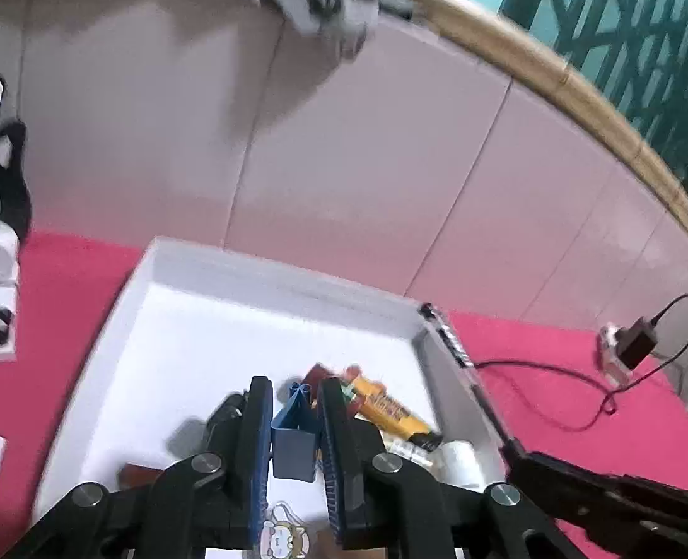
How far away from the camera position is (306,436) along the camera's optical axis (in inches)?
3.93

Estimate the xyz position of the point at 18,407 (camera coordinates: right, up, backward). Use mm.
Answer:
(-186, -74, -157)

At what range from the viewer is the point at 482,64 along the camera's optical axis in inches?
11.04

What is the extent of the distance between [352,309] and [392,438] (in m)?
0.119

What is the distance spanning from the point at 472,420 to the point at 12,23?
0.457 meters

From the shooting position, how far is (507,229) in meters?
0.391

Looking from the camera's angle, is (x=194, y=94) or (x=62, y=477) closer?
(x=62, y=477)

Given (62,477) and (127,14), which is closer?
(62,477)

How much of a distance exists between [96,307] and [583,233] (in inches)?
20.50

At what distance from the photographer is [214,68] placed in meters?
0.238

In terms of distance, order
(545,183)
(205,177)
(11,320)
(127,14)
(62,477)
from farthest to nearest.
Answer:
(545,183) > (205,177) > (127,14) > (11,320) > (62,477)

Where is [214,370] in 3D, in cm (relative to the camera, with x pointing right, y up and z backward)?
(-8.6, -6.1, -24.5)

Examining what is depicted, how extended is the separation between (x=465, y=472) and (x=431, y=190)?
23.6 centimetres

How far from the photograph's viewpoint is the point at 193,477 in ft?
0.224

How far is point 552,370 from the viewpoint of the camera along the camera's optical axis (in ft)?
1.403

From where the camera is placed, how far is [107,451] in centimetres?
16.8

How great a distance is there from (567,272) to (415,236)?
249mm

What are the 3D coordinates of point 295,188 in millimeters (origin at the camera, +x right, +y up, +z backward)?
(-39, 75, -312)

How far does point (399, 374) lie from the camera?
0.315 meters

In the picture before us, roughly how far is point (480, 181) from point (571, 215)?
5.94 inches

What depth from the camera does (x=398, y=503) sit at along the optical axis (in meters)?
0.067

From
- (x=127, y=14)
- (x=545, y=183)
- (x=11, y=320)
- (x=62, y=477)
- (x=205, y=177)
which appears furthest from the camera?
(x=545, y=183)

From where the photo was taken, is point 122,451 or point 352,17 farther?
point 352,17
